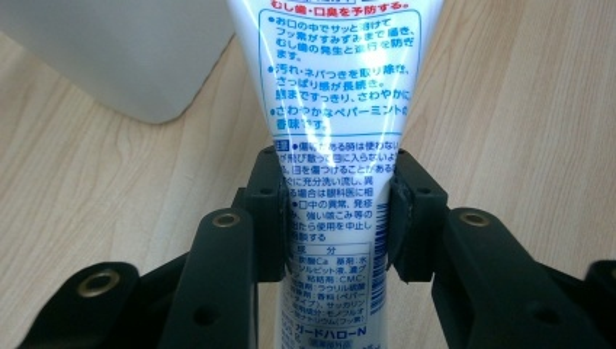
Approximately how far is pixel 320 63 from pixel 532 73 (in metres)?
0.184

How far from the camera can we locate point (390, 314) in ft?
0.535

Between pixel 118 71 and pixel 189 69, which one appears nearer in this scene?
pixel 118 71

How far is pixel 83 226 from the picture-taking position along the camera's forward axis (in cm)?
17.4

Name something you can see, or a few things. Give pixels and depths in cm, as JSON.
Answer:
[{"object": "white toothpaste tube", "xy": [330, 124], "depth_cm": 8.4}]

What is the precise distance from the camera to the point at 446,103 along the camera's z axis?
0.632ft

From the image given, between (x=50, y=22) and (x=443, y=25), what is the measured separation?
20.8cm

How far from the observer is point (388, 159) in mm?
87

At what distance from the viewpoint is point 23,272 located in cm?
16.8

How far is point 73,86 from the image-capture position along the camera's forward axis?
0.197 m

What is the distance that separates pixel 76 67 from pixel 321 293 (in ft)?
0.470

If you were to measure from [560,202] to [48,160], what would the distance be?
0.297 metres

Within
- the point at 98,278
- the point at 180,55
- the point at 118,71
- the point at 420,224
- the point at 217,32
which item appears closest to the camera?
the point at 98,278

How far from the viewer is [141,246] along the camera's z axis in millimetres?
171

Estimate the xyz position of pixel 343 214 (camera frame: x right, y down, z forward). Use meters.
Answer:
(0.010, 0.011, 0.088)

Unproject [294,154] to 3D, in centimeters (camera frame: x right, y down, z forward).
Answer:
(-0.4, -0.5, 8.6)

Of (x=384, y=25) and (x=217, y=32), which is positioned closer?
(x=384, y=25)

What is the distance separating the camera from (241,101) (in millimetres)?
193
